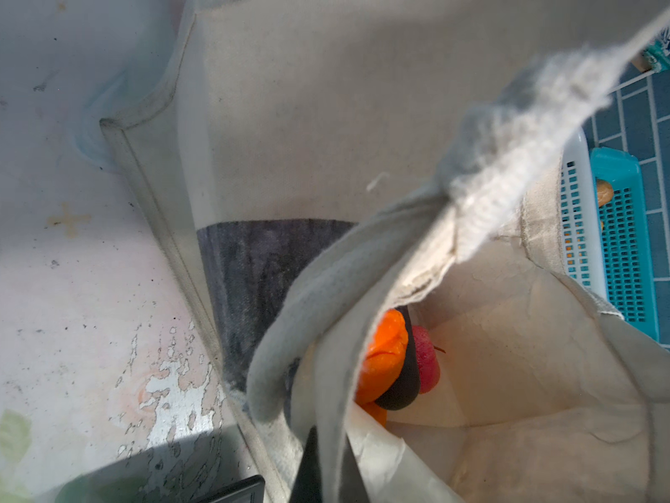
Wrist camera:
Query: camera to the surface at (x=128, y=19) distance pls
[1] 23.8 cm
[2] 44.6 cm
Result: [1]
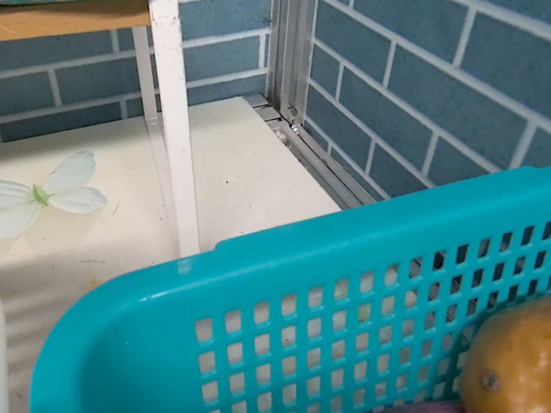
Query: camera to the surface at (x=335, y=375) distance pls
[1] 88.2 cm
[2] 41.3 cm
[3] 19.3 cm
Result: [3]
